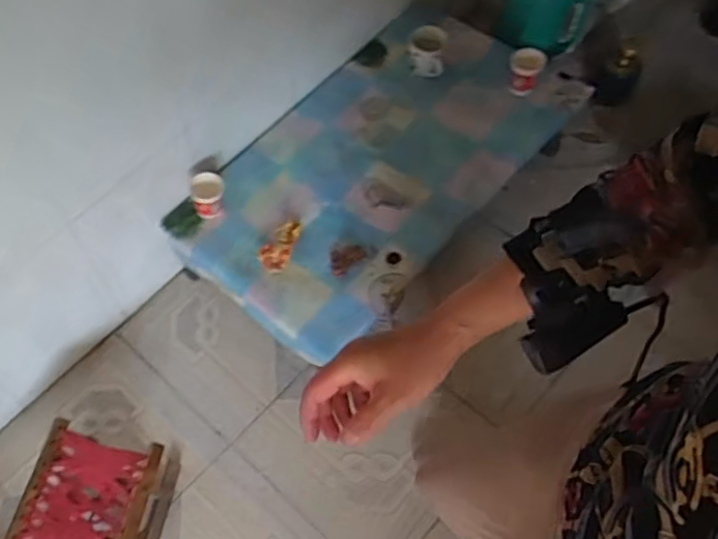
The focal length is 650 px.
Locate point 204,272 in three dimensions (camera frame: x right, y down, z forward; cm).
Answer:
(-33.1, 0.5, 135.5)

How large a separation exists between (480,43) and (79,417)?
126.6 cm

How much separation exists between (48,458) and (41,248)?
0.392m

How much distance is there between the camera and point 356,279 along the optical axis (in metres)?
1.255

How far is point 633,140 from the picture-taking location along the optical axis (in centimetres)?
182.1

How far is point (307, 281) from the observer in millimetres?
1267

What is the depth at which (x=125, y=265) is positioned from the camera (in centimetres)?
135.8

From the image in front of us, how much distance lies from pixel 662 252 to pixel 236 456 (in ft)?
3.335

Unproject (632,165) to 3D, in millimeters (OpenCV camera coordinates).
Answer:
(173, -66, 460)

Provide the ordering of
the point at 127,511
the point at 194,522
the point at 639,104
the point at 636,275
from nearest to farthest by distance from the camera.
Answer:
the point at 636,275 < the point at 127,511 < the point at 194,522 < the point at 639,104

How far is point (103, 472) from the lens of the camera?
1111mm

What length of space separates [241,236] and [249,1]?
1.922 feet

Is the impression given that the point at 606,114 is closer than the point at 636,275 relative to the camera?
No

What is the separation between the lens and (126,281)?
1.384 metres

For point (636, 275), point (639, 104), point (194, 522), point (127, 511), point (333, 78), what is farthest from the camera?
point (639, 104)

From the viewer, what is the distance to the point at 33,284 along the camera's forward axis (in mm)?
1186

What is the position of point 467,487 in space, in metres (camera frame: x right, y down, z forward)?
(0.120, 0.250, 0.762)

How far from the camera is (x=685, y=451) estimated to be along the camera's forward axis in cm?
34.1

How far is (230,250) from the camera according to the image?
1274 mm

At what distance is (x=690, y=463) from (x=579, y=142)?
1472mm

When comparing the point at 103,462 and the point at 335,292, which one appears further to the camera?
the point at 335,292

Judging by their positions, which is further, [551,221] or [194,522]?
[194,522]

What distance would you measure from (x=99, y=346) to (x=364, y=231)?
2.117ft
